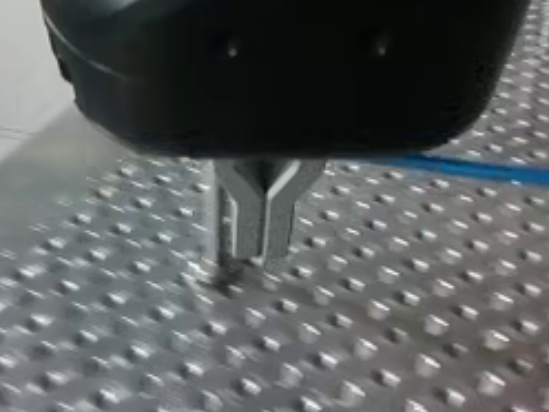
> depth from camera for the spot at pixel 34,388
I'd say 21.1 cm.
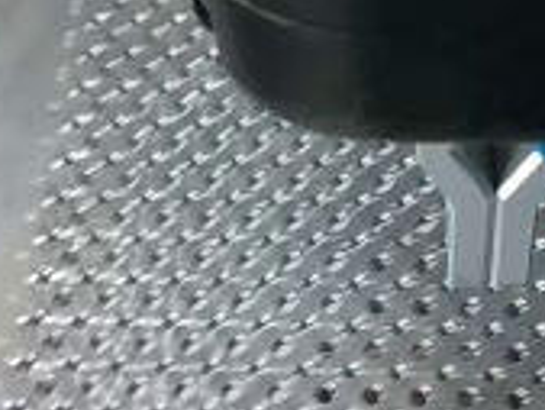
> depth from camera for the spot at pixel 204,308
I'd say 44.3 cm.
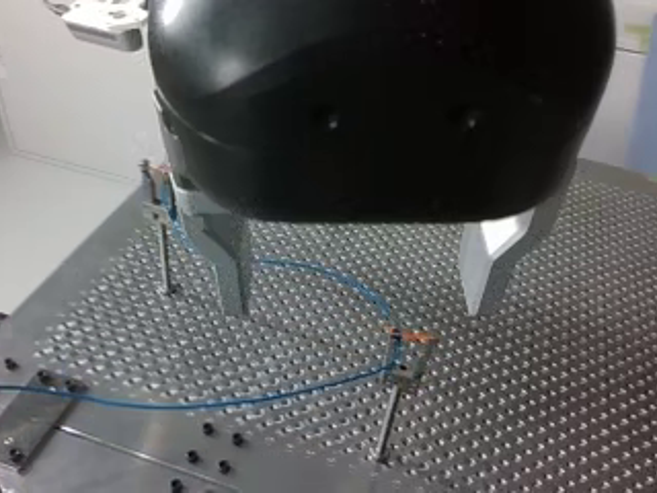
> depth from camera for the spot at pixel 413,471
I'd say 56.3 cm.
